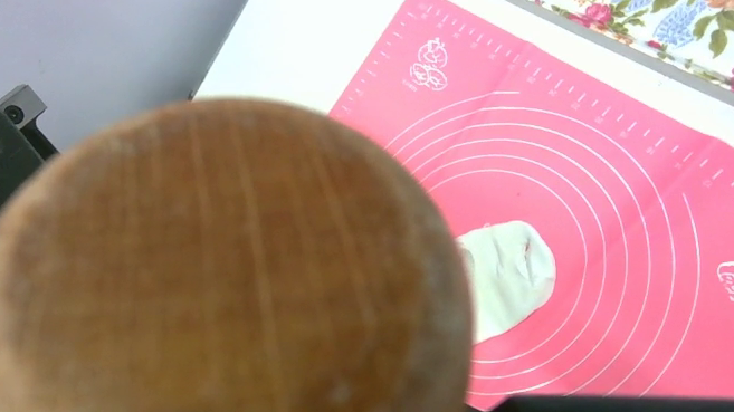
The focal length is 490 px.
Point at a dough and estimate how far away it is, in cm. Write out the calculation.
Pixel: (506, 252)
Edges: (501, 223), (518, 323)
Apparent size = sqrt((518 - 501)^2 + (323 - 223)^2) = 101 px
Actual size: about 7.4 cm
Distance from the camera = focal length * actual size / apparent size = 490 * 7.4 / 101 = 35.9 cm
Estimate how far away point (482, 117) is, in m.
0.377
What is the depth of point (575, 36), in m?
0.340
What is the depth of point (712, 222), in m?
0.285
